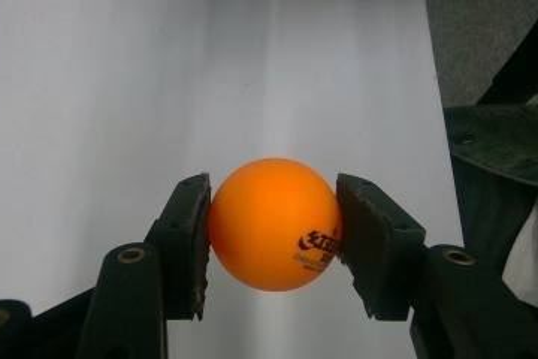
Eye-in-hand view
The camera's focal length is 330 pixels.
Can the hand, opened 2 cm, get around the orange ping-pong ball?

No

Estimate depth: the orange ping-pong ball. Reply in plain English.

The distance between the lens and the orange ping-pong ball is 7.7 cm.

